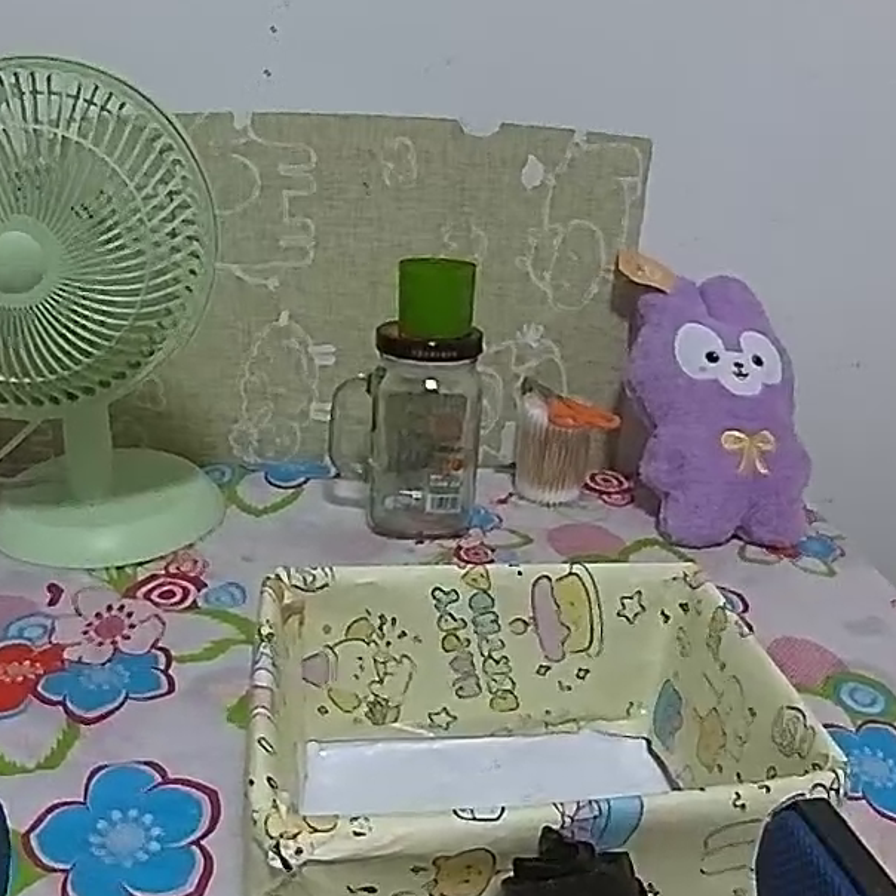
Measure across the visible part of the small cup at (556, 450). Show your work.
Actual size ≈ 7.2 cm
Edges: (516, 438), (602, 465)
Size in pixels = √((602 − 516)² + (465 − 438)²) = 90 px
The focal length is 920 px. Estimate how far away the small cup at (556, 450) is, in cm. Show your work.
Depth = focal length × actual size / size in pixels = 920 × 7.2 / 90 = 73.6 cm
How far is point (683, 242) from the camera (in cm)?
69.8
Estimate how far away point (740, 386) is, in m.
0.635
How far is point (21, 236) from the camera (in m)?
0.443
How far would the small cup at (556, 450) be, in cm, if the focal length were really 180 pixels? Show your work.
Depth = focal length × actual size / size in pixels = 180 × 7.2 / 90 = 14.4 cm
